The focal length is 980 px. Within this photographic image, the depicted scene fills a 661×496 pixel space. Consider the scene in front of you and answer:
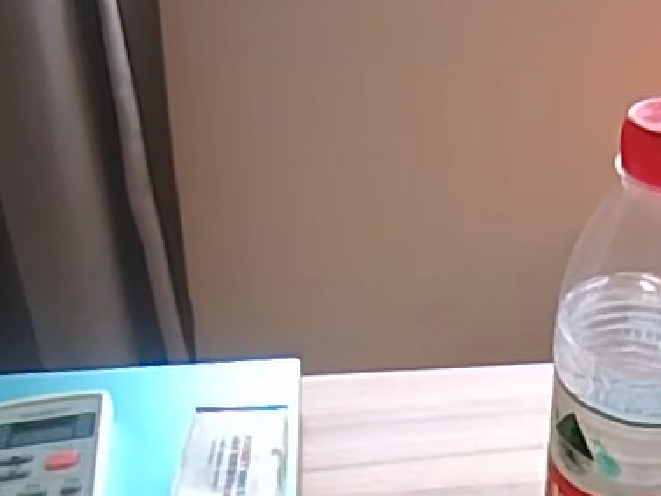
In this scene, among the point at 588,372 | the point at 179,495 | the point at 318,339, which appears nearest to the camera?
the point at 588,372

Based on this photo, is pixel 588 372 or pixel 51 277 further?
pixel 51 277

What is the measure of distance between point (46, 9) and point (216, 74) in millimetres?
353

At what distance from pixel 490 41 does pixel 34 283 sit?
72.6cm

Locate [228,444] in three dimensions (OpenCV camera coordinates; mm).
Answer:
(-43, 86, 445)

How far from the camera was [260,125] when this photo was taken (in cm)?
141.7

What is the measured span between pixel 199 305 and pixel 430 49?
50.0 cm

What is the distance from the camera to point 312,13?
1406 millimetres

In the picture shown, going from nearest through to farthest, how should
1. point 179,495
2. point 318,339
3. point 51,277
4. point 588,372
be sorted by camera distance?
point 588,372, point 179,495, point 51,277, point 318,339

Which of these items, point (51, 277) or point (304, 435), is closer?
point (304, 435)

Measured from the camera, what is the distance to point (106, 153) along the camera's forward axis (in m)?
1.138

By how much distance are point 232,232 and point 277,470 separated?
100.7 cm

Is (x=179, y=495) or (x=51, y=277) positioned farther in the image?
(x=51, y=277)

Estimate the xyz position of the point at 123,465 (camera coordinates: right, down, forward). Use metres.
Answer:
(-0.095, 0.101, 0.482)

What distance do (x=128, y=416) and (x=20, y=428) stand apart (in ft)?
0.184

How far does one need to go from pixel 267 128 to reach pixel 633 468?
3.708ft

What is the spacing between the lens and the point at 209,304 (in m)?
1.418

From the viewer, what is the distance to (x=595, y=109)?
149.3cm

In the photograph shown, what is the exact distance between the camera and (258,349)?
1.454 m

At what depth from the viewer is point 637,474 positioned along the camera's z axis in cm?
33.9

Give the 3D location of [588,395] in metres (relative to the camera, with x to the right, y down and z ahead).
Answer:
(0.091, 0.052, 0.339)

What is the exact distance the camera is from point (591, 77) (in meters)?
1.480

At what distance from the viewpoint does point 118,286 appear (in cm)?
122.7
